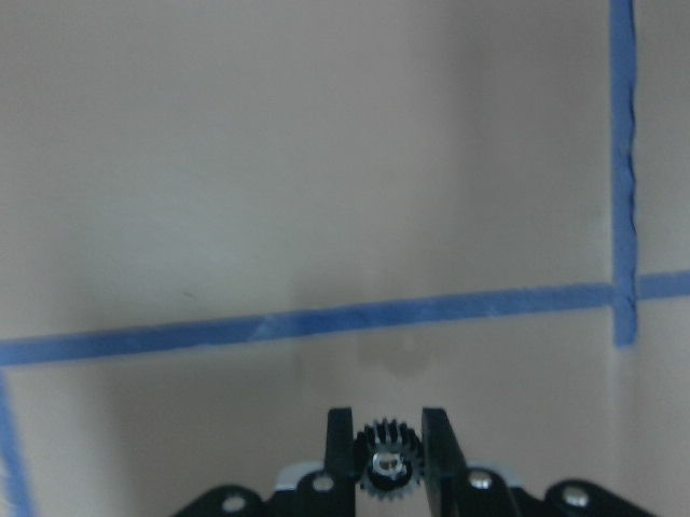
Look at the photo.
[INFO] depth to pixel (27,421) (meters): 0.190
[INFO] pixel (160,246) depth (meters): 0.181
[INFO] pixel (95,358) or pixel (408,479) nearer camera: pixel (408,479)
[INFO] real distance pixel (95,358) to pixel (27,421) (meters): 0.037
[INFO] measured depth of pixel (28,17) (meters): 0.166
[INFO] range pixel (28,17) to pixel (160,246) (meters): 0.087
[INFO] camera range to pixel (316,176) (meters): 0.180
